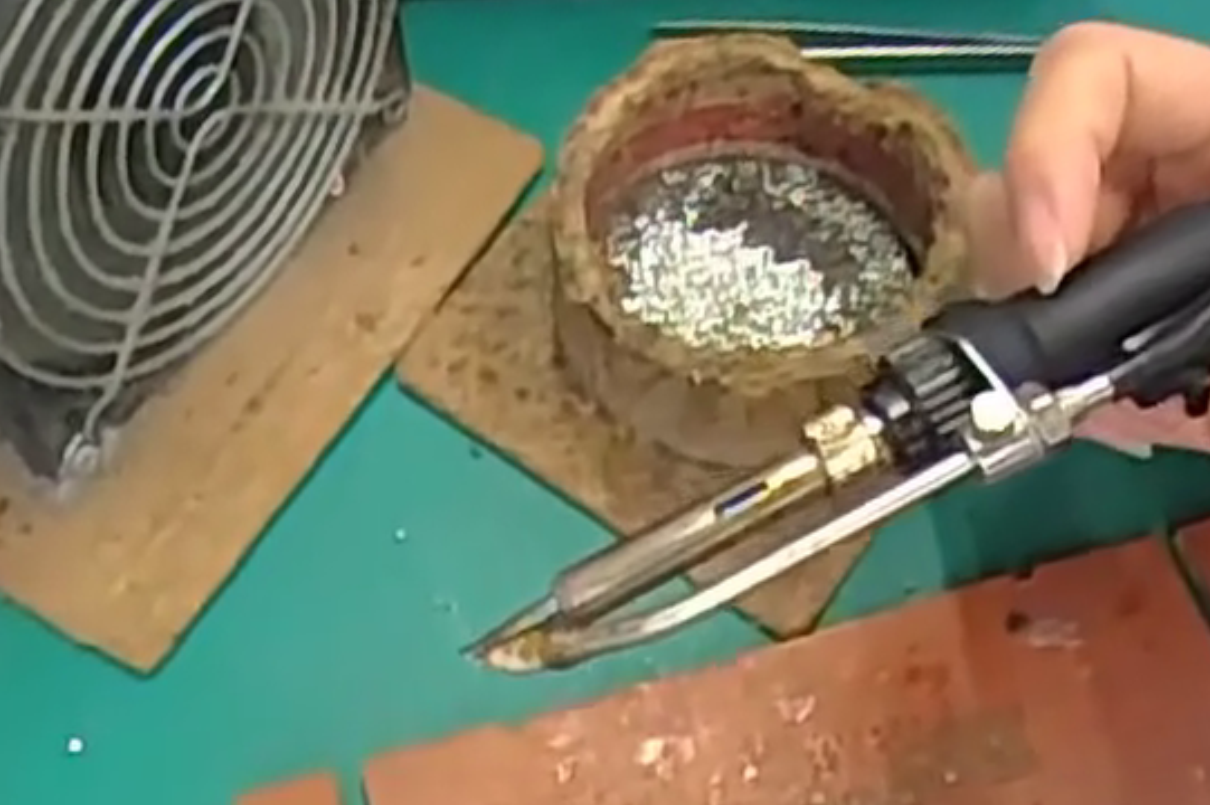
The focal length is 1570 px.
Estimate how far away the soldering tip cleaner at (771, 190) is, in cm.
32.2
